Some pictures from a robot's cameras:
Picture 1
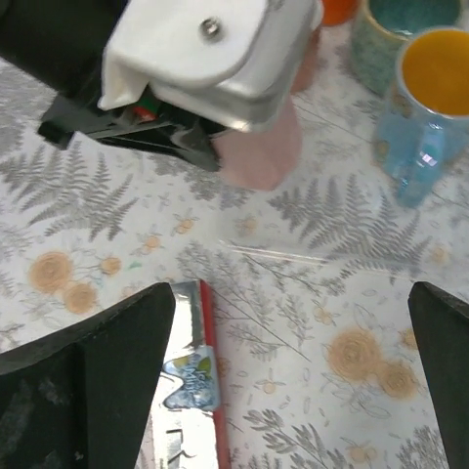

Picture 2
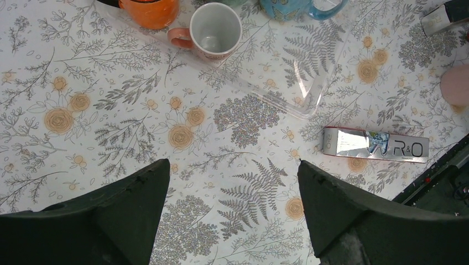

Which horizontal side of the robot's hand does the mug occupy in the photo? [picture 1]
right
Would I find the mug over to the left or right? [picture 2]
left
